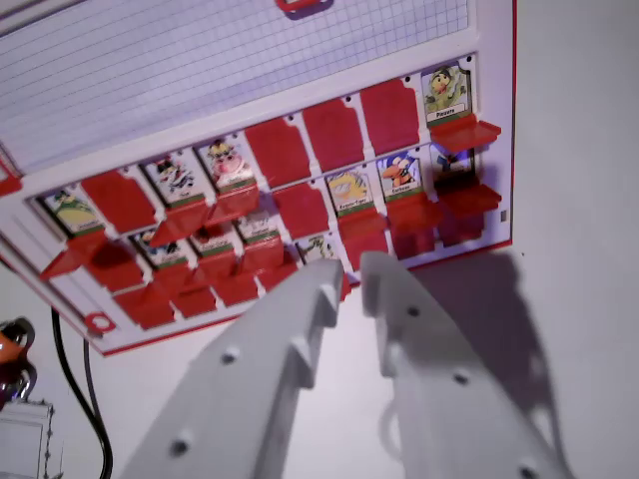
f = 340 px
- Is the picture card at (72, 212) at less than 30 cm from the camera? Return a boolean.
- True
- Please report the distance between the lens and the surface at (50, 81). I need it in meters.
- Approximately 0.16 m.
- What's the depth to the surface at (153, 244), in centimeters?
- Approximately 18 cm.
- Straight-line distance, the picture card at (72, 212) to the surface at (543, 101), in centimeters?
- Approximately 32 cm.
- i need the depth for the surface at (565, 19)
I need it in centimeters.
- Approximately 27 cm.
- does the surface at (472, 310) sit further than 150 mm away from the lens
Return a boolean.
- True
